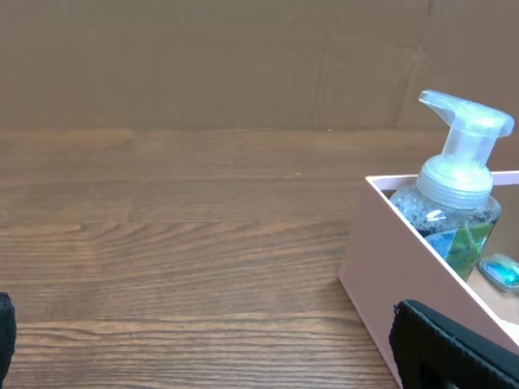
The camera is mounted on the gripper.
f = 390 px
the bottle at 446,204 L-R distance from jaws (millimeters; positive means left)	-155
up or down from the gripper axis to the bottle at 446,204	down
